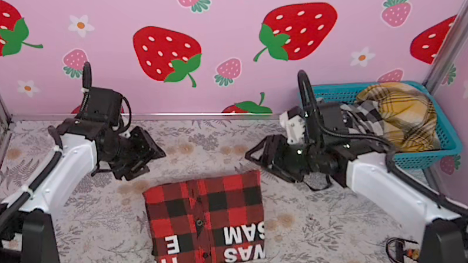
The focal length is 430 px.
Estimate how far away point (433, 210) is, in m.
0.540
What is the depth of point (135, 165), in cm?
84.6
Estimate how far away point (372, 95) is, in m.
1.156
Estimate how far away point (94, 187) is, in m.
1.085
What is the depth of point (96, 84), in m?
1.183
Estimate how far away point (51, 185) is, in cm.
57.8
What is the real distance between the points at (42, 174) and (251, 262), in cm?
53.6
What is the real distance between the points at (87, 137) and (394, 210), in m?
0.461
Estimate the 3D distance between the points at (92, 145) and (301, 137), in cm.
42.1
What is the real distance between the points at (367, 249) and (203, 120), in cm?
54.7
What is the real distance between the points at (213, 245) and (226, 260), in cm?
4.6
